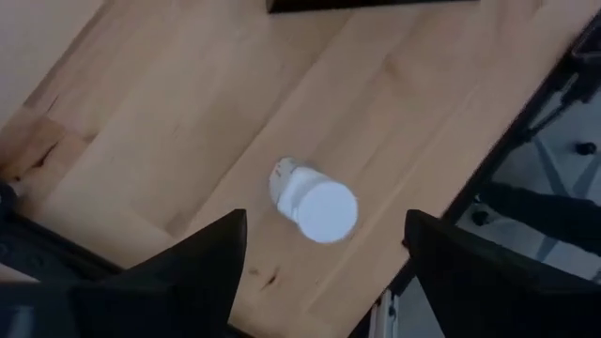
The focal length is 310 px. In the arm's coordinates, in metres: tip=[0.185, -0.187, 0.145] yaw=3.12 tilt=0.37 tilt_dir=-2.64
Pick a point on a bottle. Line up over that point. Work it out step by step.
Bottle: at (315, 203)
Where the gripper would land: (256, 166)
Gap right in the image: about 0.020 m
Gap up in the image: about -0.012 m
Image right, in the arm's axes = (cos(yaw), sin(yaw)) = (cos(3.12), sin(3.12)) = (-1.000, 0.022)
Image up, in the arm's axes = (-sin(yaw), cos(yaw)) = (-0.022, -1.000)
Move = gap right * image right + gap up * image up = 0.020 * (-1.000, 0.022) + (-0.012) * (-0.022, -1.000) = (-0.020, 0.012) m
New position = tip + move = (0.185, -0.187) + (-0.020, 0.012) = (0.165, -0.175) m
Length of the move = sqrt((-0.020)^2 + 0.012^2) = 0.023 m
Lined up to begin with (within 0.02 m)? 0.023 >= 0.02, so no
